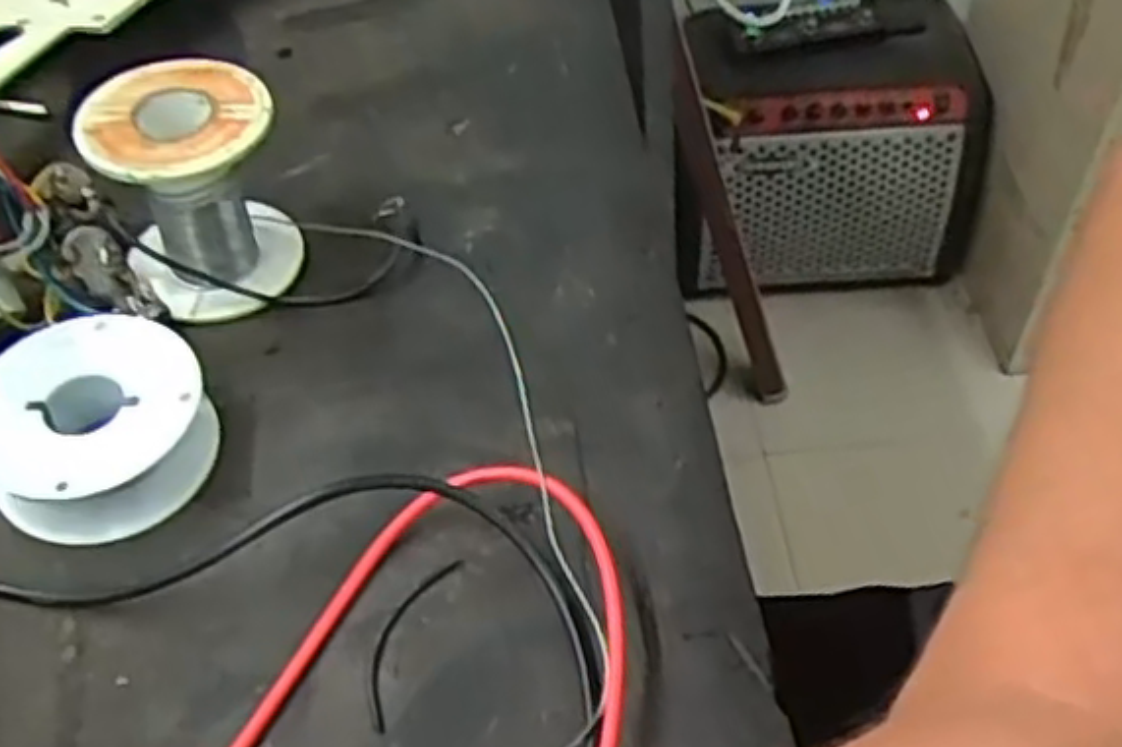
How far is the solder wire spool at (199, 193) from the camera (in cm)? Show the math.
Edges: (139, 65), (255, 312)
Real size ≈ 8.0 cm
Size in pixels = √((255 − 139)² + (312 − 65)²) = 273 px
Focal length ≈ 1210 px
Depth = focal length × real size / size in pixels = 1210 × 8.0 / 273 = 35.5 cm
